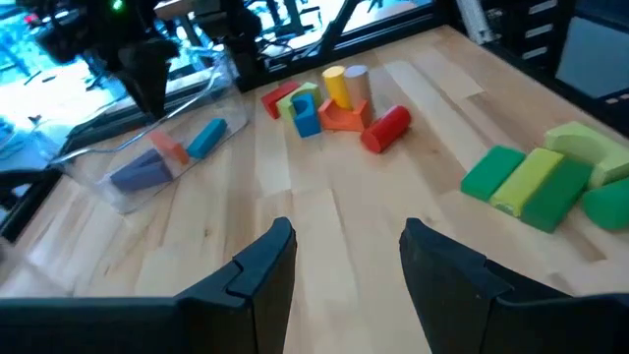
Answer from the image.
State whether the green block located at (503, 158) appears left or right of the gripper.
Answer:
I'm going with right.
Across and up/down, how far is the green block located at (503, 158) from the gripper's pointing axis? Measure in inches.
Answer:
Shift 6.4 in right and 1.0 in down.
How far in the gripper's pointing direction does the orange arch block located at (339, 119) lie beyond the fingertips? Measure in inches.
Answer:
Around 12.6 in forward.
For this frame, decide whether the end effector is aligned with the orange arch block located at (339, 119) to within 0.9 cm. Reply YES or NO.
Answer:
NO.
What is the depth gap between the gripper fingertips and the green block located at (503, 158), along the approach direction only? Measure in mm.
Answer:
187 mm in the pointing direction.
